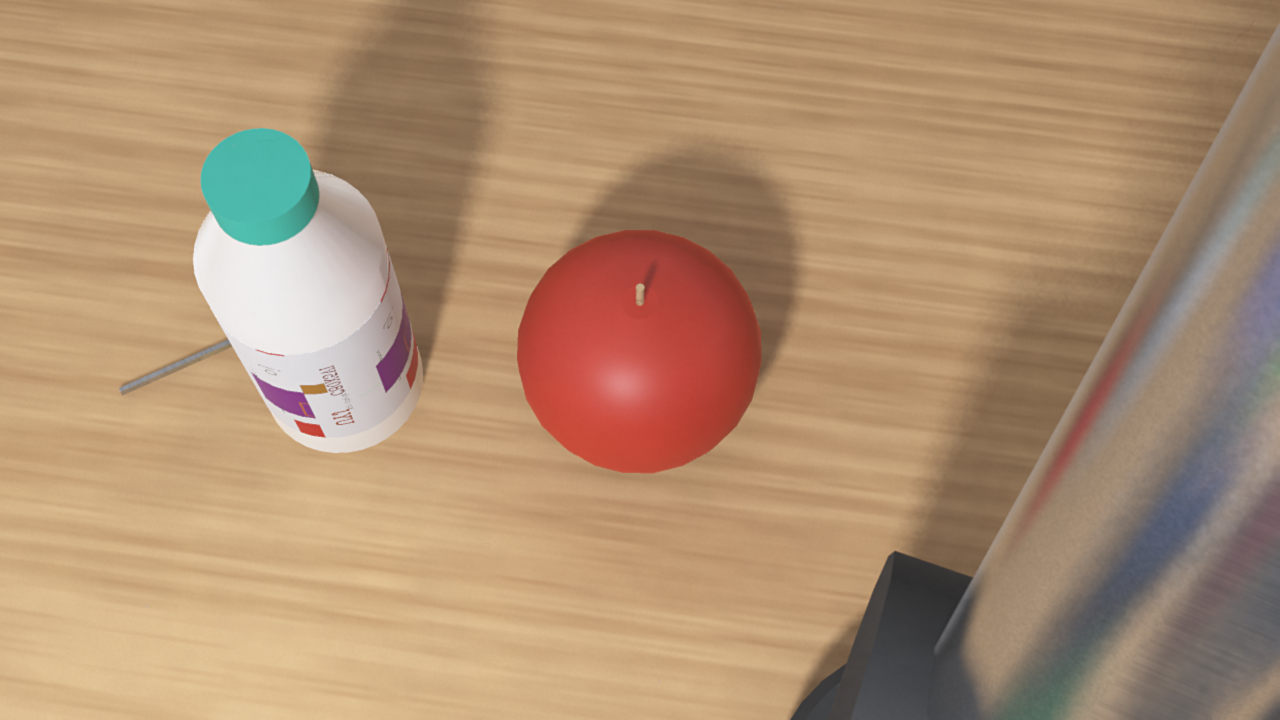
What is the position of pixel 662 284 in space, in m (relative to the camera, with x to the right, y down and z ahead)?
(0.007, -0.024, 0.480)

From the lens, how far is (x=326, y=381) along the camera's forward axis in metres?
0.479

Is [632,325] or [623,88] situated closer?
[632,325]

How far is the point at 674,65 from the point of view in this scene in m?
0.602

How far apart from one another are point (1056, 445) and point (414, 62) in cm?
39.4

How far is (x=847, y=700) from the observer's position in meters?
0.368

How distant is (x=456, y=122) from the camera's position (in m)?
0.591

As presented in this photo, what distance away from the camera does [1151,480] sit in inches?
9.07

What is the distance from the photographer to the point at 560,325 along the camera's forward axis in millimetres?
480

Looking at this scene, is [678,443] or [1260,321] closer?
[1260,321]

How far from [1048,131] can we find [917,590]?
0.948 feet

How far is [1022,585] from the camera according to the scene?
280 millimetres

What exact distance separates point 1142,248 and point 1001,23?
0.362 ft

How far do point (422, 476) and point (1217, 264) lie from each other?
36.5cm

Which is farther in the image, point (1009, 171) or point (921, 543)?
point (1009, 171)

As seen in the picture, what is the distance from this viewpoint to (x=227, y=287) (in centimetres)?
44.0

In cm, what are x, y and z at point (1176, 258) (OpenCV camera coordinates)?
(7.7, -1.5, 21.8)
